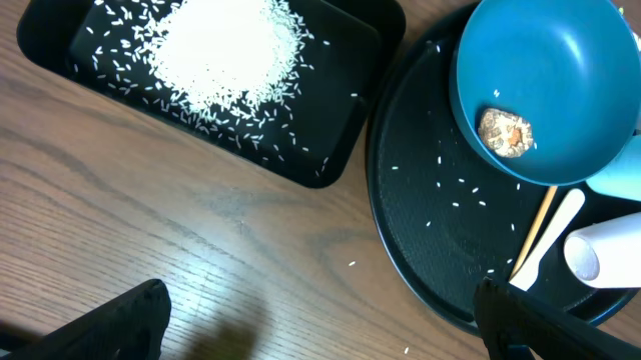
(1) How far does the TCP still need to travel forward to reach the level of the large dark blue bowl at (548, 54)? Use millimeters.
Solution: Approx. 302 mm.
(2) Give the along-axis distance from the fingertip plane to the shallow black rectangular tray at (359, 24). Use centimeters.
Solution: Looks like 28.8 cm.
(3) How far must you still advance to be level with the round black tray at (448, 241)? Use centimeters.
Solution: Still 20.1 cm.
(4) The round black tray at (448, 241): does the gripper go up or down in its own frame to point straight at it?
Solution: Move the gripper down.
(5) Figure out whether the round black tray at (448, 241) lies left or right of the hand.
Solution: For the round black tray at (448, 241), it's right.
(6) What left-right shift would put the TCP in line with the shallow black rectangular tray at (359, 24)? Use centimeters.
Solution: It comes to 3.5 cm right.
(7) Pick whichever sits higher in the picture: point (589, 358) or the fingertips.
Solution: The fingertips are higher in the picture.
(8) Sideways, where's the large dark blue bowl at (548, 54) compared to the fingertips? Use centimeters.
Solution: My estimate is 24.3 cm right.
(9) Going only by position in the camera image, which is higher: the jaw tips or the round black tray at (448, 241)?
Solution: In the camera image, the round black tray at (448, 241) appears higher than the jaw tips.
